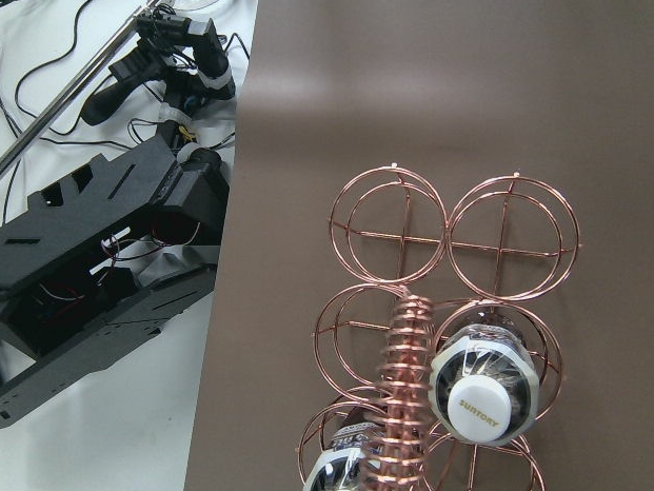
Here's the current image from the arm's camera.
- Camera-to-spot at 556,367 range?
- 42.4 cm
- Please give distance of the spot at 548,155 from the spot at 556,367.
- 18.8 cm
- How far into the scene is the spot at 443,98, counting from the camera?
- 47.1 cm
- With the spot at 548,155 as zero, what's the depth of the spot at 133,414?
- 19.6 cm
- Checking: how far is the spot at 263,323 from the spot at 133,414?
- 27.5 cm
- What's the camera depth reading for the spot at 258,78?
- 52.2 cm
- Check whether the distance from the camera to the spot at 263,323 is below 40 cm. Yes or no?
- No
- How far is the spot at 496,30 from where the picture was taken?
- 46.4 cm
